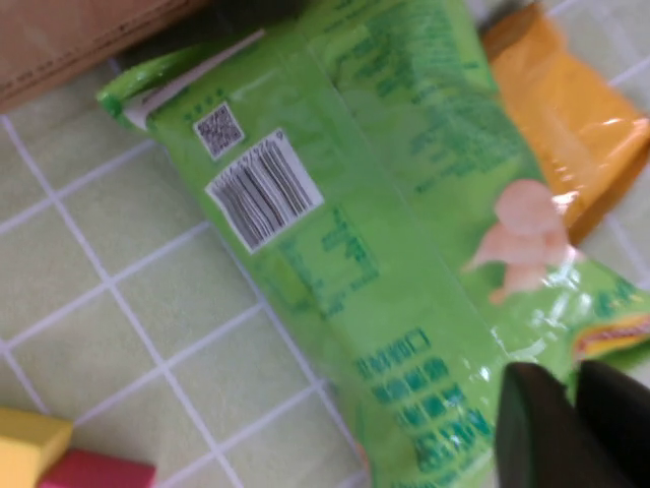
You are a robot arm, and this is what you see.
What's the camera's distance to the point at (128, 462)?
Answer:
Approx. 24.3 centimetres
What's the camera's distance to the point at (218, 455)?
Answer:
Approx. 24.8 centimetres
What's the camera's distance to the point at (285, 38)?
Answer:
Approx. 19.9 centimetres
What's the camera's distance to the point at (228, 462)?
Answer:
Approx. 24.8 centimetres
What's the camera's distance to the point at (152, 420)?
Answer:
Approx. 24.7 centimetres
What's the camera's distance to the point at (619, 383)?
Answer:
Approx. 10.0 centimetres
